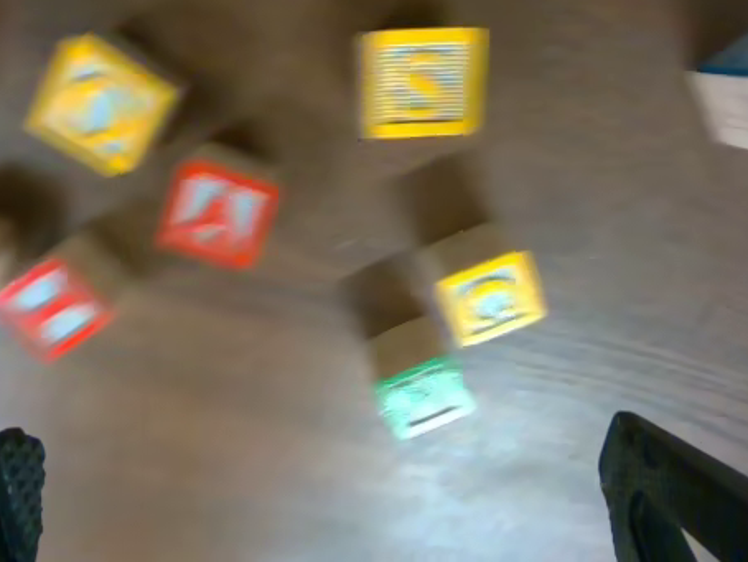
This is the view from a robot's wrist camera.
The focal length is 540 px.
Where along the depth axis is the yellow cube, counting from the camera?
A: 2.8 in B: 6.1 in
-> B
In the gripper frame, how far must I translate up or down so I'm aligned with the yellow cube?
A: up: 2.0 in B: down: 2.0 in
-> A
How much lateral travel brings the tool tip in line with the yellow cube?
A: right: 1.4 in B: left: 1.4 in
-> A
